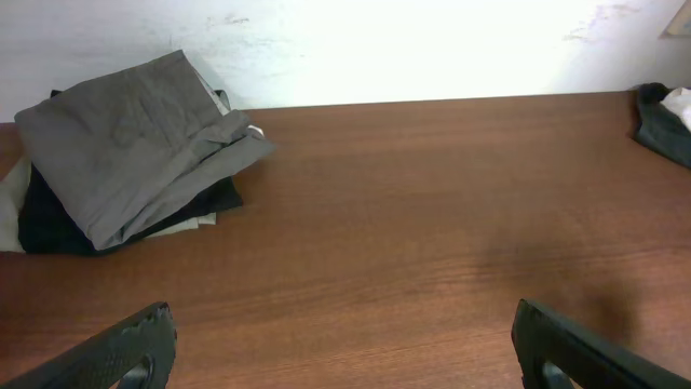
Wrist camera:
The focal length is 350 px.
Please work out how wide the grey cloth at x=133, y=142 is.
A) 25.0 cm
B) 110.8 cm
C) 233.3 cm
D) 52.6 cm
A

